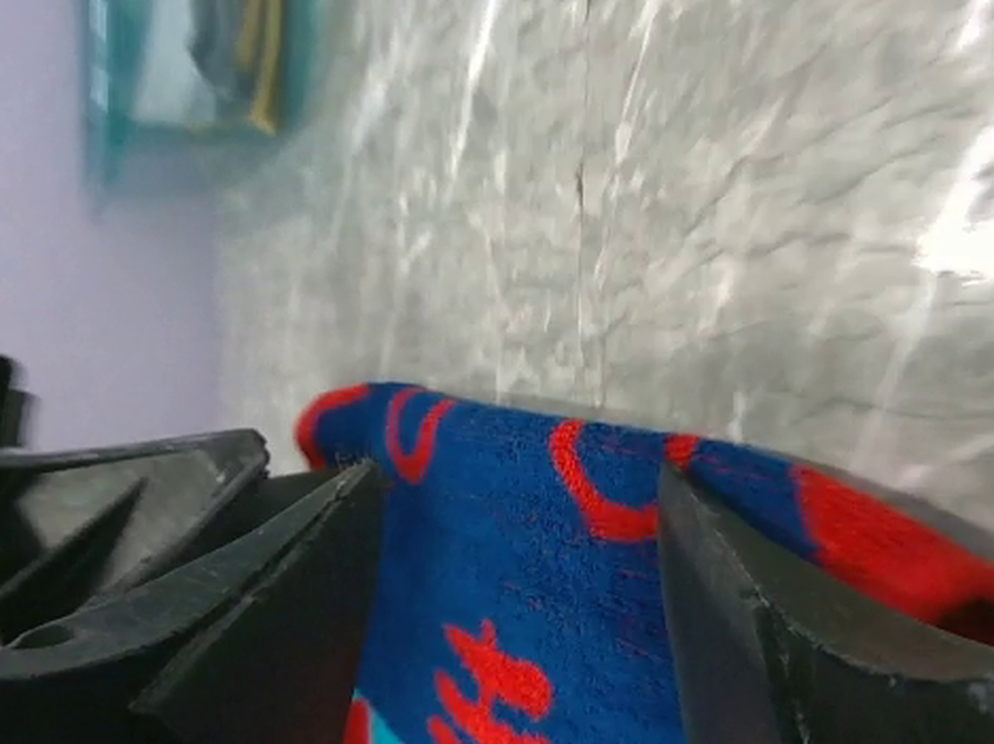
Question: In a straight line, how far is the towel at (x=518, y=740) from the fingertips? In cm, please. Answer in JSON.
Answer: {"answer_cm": 7.4}

